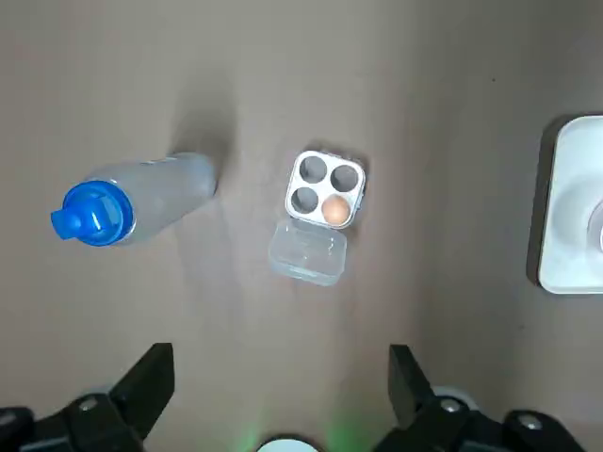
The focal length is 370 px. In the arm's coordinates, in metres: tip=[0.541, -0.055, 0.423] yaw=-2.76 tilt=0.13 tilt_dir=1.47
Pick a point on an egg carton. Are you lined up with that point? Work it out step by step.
Egg carton: pixel (321, 174)
Spot straight below the gripper: (317, 201)
Offset right in the image: about 0.006 m
Offset up in the image: about 0.039 m
Image right, in the arm's axes = (cos(yaw), sin(yaw)) = (cos(-2.76), sin(-2.76)) = (-0.928, -0.372)
Image up, in the arm's axes = (-sin(yaw), cos(yaw)) = (0.372, -0.928)
Move = offset right * image right + offset up * image up = 0.006 * (-0.928, -0.372) + 0.039 * (0.372, -0.928) = (0.009, -0.038) m
Target = tip + move = (0.541, -0.055) + (0.009, -0.038) = (0.550, -0.093) m
Length of the move = sqrt(0.009^2 + (-0.038)^2) = 0.039 m
Lined up (within 0.02 m)? 0.039 >= 0.02, so no
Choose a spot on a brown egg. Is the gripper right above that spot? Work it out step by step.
Brown egg: pixel (335, 207)
Spot straight below the gripper: (317, 201)
Offset right in the image: about 0.026 m
Offset up in the image: about -0.005 m
Image right, in the arm's axes = (cos(yaw), sin(yaw)) = (cos(-2.76), sin(-2.76)) = (-0.928, -0.372)
Image up, in the arm's axes = (-sin(yaw), cos(yaw)) = (0.372, -0.928)
Move = offset right * image right + offset up * image up = 0.026 * (-0.928, -0.372) + (-0.005) * (0.372, -0.928) = (-0.026, -0.005) m
Target = tip + move = (0.541, -0.055) + (-0.026, -0.005) = (0.515, -0.060) m
Length of the move = sqrt((-0.026)^2 + (-0.005)^2) = 0.026 m
Lined up (within 0.02 m)? 0.026 >= 0.02, so no
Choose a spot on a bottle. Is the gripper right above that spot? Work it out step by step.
Bottle: pixel (124, 202)
Spot straight below the gripper: (317, 201)
Offset right in the image: about -0.176 m
Offset up in the image: about 0.032 m
Image right, in the arm's axes = (cos(yaw), sin(yaw)) = (cos(-2.76), sin(-2.76)) = (-0.928, -0.372)
Image up, in the arm's axes = (-sin(yaw), cos(yaw)) = (0.372, -0.928)
Move = offset right * image right + offset up * image up = -0.176 * (-0.928, -0.372) + 0.032 * (0.372, -0.928) = (0.175, 0.036) m
Target = tip + move = (0.541, -0.055) + (0.175, 0.036) = (0.716, -0.019) m
Length of the move = sqrt(0.175^2 + 0.036^2) = 0.179 m
Lined up (within 0.02 m)? 0.179 >= 0.02, so no
